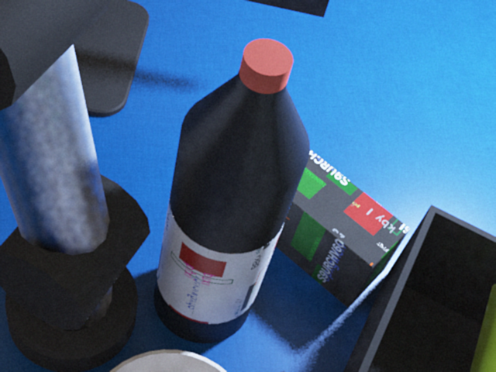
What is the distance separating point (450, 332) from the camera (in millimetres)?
748

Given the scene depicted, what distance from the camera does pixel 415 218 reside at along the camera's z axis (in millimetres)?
821

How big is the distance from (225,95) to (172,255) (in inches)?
6.51

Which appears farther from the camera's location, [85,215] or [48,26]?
[85,215]

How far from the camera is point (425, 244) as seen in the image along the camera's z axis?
2.337 feet

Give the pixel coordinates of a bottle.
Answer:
(229,197)

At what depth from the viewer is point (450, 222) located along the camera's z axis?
67.7cm

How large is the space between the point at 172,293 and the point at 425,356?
9.57 inches

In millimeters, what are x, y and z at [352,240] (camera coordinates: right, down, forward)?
(90, 47, 698)

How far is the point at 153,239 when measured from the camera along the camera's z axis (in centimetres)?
75.5

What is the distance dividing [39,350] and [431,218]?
335 mm

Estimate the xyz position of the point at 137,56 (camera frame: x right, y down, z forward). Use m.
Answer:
(-0.119, -0.140, 0.871)

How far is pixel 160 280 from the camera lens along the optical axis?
669mm

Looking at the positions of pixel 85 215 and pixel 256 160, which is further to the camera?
pixel 85 215

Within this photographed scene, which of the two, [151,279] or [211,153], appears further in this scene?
[151,279]

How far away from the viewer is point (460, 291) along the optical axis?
0.74 m

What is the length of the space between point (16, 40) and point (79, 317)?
0.24 m

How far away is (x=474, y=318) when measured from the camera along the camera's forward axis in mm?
756
